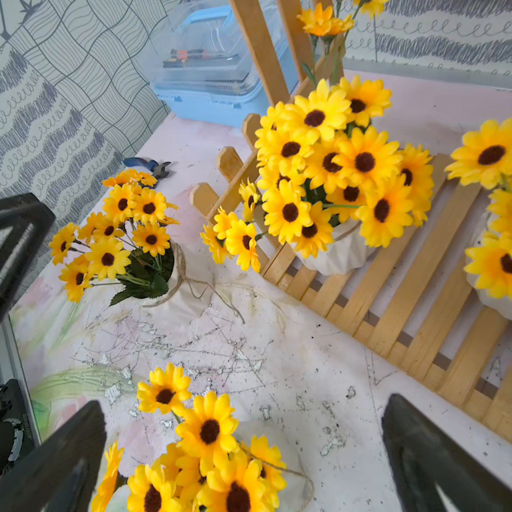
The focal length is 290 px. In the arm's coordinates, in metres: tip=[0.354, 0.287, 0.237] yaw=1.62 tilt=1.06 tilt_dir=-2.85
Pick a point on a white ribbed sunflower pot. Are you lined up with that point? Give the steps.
White ribbed sunflower pot: at (347, 253)
Going straight down, the gripper lands at: (333, 431)
Gap right in the image ≈ 0.043 m
Gap up in the image ≈ 0.132 m
Image right, in the arm's axes = (cos(yaw), sin(yaw)) = (cos(1.62), sin(1.62)) = (-0.049, 0.999)
Image up, in the arm's axes = (-sin(yaw), cos(yaw)) = (-0.999, -0.049)
Move = gap right × image right + gap up × image up = 0.043 × (-0.049, 0.999) + 0.132 × (-0.999, -0.049) = (-0.134, 0.036) m
Target = tip + move = (0.354, 0.287) + (-0.134, 0.036) = (0.220, 0.323) m
Length of the move = √((-0.134)² + 0.036²) = 0.139 m
Lined up (within 0.02 m)? 0.139 ≥ 0.02, so no
